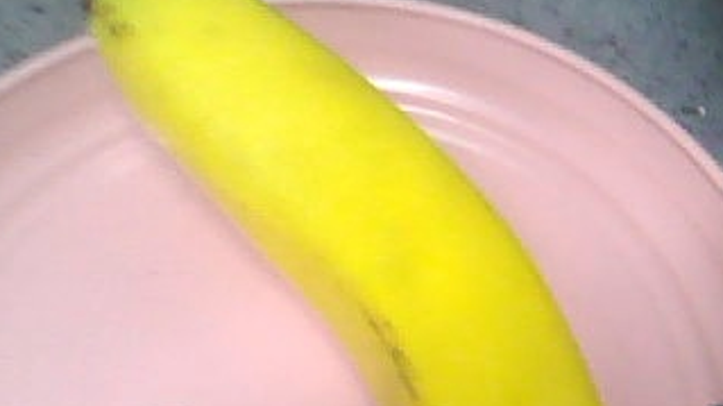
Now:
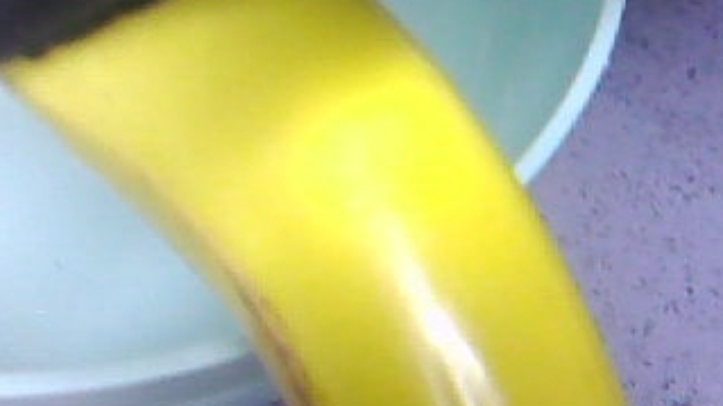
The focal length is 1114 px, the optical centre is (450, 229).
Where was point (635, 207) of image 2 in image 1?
out of view
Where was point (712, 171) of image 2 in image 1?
out of view
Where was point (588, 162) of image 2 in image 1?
out of view
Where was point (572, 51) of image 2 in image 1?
out of view
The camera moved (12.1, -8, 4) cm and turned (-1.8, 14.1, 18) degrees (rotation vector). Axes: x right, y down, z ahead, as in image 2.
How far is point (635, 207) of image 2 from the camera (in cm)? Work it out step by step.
Match in image 1: out of view, so can't triangulate
Depth by eye: about 29.2 cm
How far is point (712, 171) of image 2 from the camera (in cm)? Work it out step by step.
Match in image 1: out of view, so can't triangulate
Depth by eye: about 30.0 cm
